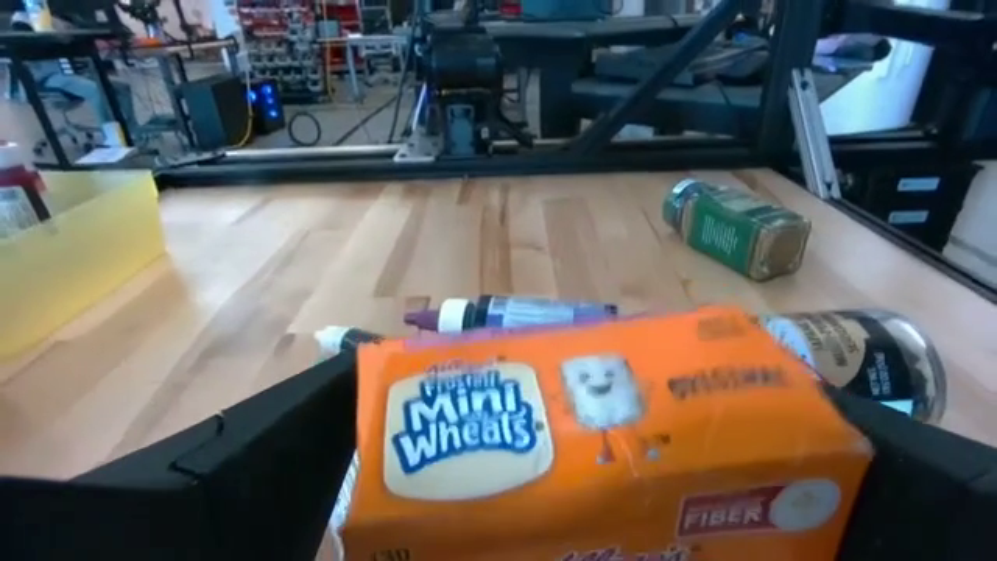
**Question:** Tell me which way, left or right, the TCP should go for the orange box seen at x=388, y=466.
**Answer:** Left.

